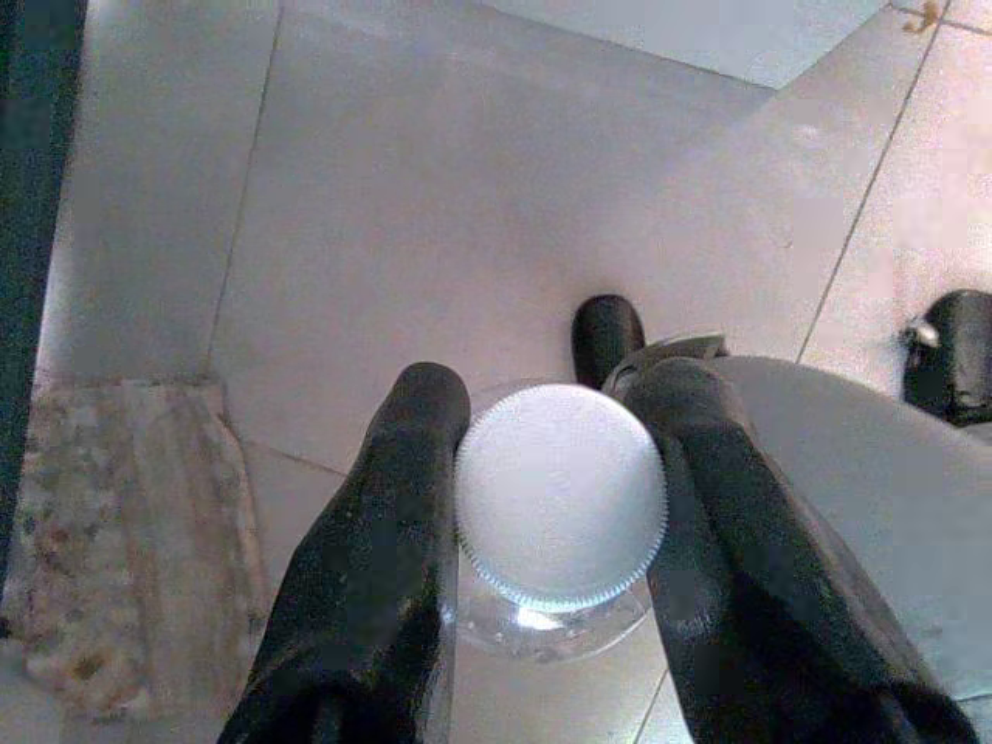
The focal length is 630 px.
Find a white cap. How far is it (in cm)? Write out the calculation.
Location: (560, 473)
Endpoints: (561, 385), (561, 611)
Span in pixels = 611 - 385 = 226 px
True span ~ 2.8 cm
Depth = focal length * true span / span in pixels = 630 * 2.8 / 226 = 7.8 cm
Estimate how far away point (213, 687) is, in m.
0.72
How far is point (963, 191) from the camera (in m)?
0.57
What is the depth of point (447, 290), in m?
0.62
